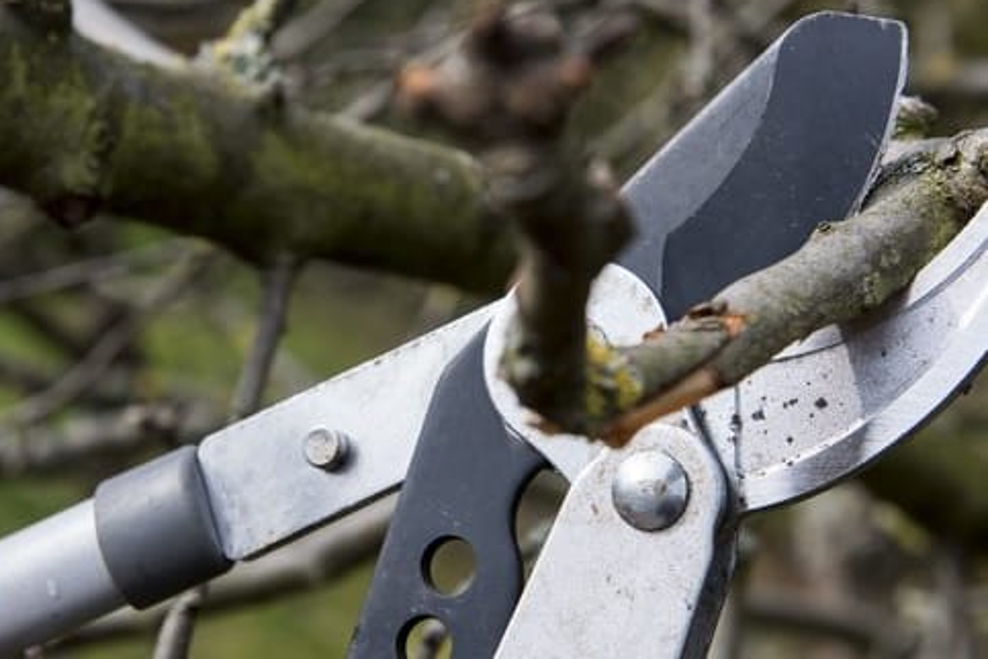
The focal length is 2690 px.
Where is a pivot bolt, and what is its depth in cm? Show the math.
Location: (651, 490)
Opposite edges: (641, 453), (659, 529)
Size in the image = sqrt((659 - 641)^2 + (529 - 453)^2) = 78 px
True size ≈ 1.8 cm
Distance = focal length * true size / size in the image = 2690 * 1.8 / 78 = 62.1 cm
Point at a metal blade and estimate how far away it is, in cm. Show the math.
Location: (768, 156)
Opposite edges: (645, 279), (899, 25)
Size in the image = sqrt((899 - 645)^2 + (279 - 25)^2) = 359 px
True size ≈ 8.5 cm
Distance = focal length * true size / size in the image = 2690 * 8.5 / 359 = 63.7 cm
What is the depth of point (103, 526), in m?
0.653
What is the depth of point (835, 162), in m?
0.634
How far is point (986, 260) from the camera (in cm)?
59.1
